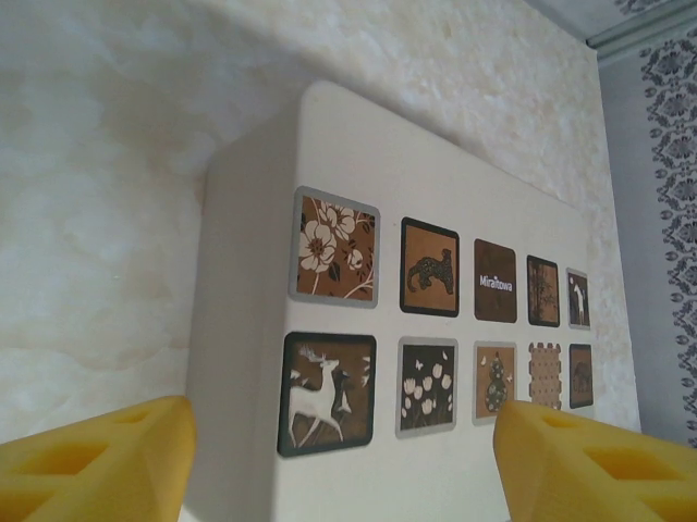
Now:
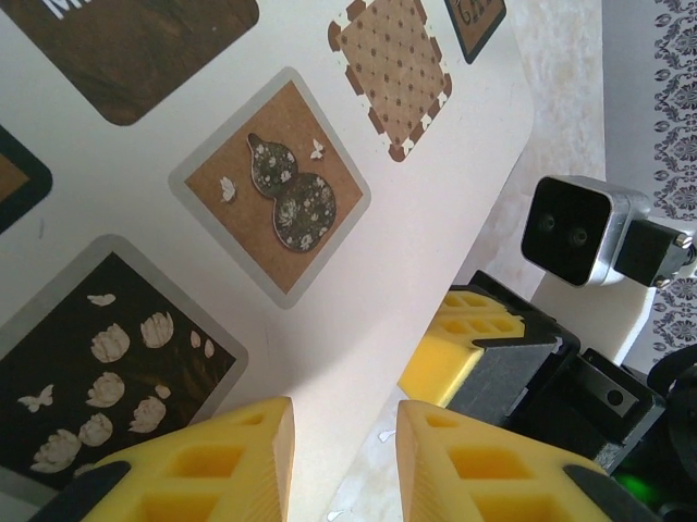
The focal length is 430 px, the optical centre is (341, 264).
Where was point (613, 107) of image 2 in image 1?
[632, 277]
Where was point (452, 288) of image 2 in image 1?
hidden
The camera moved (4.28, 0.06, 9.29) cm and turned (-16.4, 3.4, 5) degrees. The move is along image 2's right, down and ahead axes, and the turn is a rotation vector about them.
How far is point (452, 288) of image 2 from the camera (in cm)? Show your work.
Match in image 1: hidden, so can't triangulate
Depth by eye ≈ 19.8 cm
